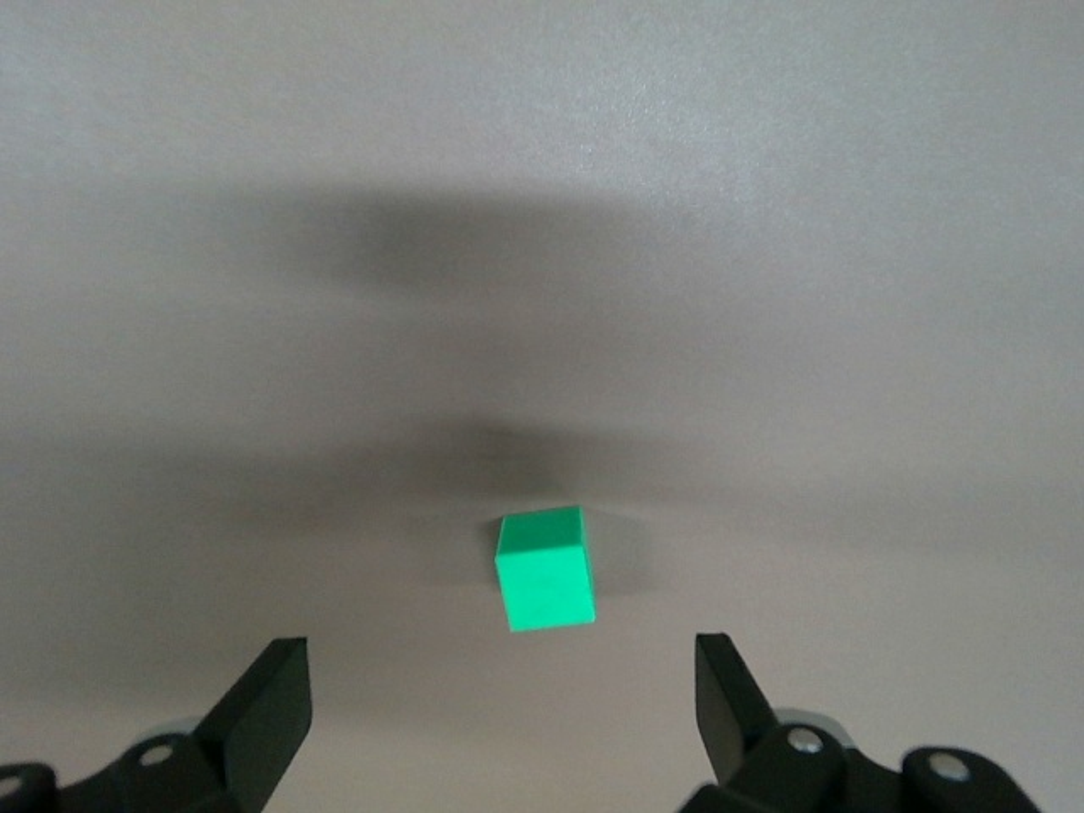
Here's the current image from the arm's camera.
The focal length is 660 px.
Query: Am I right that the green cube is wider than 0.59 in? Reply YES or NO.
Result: YES
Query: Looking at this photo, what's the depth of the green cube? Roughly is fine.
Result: 10 in
